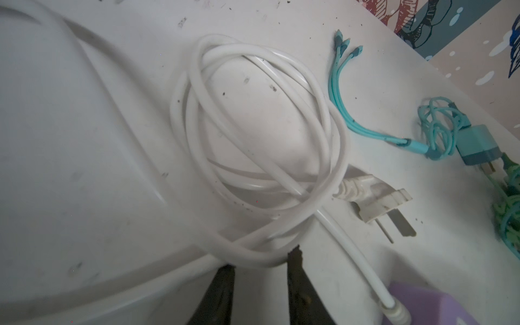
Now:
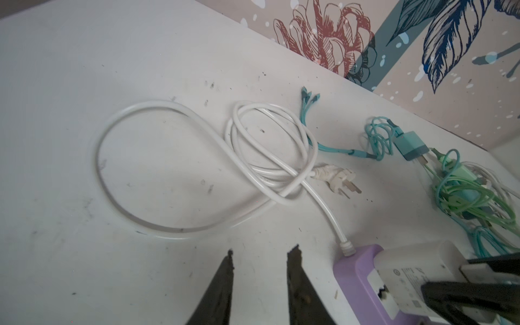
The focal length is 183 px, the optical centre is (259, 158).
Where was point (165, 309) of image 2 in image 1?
out of view
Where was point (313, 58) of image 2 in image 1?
[358, 0]
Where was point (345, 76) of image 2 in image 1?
[396, 33]
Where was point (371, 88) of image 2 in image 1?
[426, 58]
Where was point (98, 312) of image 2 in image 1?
out of view
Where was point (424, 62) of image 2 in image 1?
[515, 28]
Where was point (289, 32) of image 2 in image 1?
out of view
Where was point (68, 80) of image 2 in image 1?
out of view
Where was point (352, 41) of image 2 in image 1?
out of view
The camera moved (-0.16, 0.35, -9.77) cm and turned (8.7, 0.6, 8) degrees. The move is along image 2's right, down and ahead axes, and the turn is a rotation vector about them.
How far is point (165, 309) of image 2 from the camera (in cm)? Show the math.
Same point in image 1: out of view, so can't triangulate
Depth by eye ~ 13.3 cm
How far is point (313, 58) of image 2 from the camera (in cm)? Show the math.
Same point in image 1: (358, 0)
Lens distortion: small, but non-square pixels can throw off triangulation
Depth by eye ~ 46.1 cm
